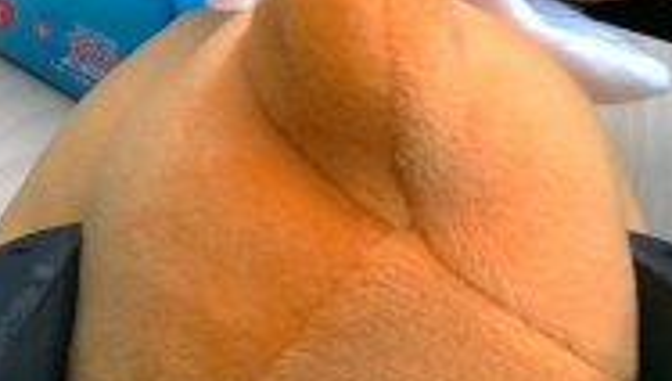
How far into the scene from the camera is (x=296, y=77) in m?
0.07

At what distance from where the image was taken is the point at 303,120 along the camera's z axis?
2.80 inches

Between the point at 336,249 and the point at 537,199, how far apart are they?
19 mm

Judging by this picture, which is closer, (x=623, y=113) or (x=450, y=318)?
(x=450, y=318)

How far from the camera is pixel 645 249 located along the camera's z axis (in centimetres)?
8.7

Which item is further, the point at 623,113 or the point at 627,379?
the point at 623,113

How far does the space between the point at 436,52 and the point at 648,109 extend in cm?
32.8

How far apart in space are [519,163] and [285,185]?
0.069 feet

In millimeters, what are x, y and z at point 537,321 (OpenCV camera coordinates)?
(18, 12, 71)

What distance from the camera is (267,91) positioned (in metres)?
0.07

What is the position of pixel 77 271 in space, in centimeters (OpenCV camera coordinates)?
(-2.8, 0.9, 8.1)

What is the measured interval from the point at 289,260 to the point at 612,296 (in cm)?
3.1

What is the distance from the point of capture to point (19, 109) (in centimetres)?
27.0

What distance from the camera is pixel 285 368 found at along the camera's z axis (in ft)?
0.23

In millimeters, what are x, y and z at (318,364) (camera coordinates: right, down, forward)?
(-2, 15, 68)

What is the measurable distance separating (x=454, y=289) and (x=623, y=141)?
294 mm

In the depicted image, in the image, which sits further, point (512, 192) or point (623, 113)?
point (623, 113)

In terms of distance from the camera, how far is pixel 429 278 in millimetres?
69

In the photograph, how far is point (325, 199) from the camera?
0.234ft

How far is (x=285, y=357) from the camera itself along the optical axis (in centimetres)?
6.9
